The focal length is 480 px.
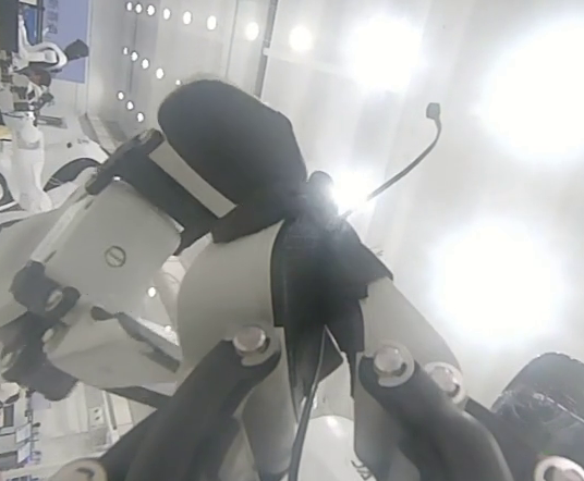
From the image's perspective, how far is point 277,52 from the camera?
6564 millimetres

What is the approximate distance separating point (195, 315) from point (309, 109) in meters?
6.17

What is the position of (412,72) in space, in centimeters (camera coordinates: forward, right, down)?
(502.6, 130.0, -178.3)

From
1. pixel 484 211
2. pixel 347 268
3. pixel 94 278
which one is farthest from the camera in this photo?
pixel 484 211

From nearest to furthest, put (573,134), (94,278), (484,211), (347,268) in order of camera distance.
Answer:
(347,268)
(94,278)
(573,134)
(484,211)

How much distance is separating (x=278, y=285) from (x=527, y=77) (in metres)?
4.71

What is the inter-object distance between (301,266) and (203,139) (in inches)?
3.34

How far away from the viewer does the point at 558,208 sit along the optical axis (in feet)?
12.79

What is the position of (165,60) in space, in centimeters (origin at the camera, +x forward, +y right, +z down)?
(713.1, -177.2, -259.0)

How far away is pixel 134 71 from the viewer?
703.5 centimetres

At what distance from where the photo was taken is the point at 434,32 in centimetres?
485.0

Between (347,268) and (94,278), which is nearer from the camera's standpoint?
(347,268)

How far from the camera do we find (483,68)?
14.436ft

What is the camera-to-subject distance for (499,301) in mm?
4330

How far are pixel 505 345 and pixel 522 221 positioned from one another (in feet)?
3.77

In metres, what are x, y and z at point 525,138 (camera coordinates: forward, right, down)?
(4.101, 2.077, -0.899)

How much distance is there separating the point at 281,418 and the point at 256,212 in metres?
0.05

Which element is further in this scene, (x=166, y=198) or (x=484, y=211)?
(x=484, y=211)

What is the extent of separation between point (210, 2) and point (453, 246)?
504.0 centimetres

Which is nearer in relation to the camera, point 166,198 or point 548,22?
point 166,198

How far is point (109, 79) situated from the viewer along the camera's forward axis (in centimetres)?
689.7

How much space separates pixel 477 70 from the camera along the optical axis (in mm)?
4451

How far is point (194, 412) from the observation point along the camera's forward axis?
0.08 metres
